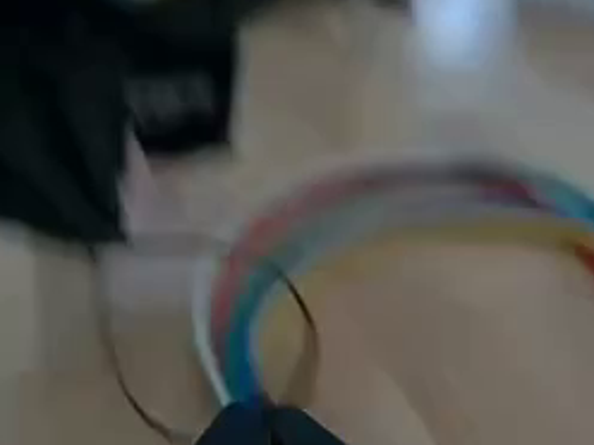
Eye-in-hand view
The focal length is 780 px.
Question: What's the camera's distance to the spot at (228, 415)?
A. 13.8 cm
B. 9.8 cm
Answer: B.

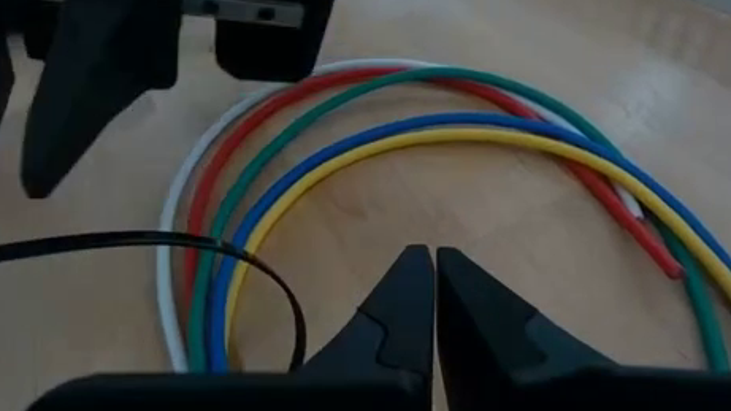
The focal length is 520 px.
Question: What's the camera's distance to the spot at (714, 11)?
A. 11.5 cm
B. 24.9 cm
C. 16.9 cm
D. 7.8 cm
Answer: B.

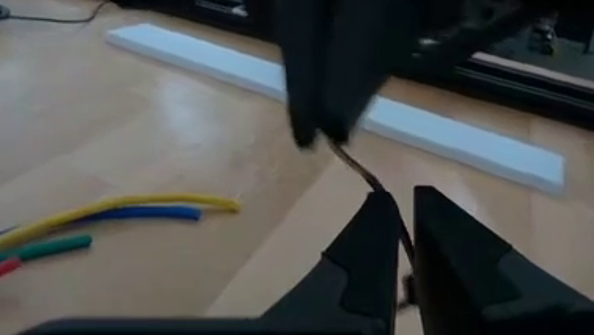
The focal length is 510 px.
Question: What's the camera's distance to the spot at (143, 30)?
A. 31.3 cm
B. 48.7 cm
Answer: B.

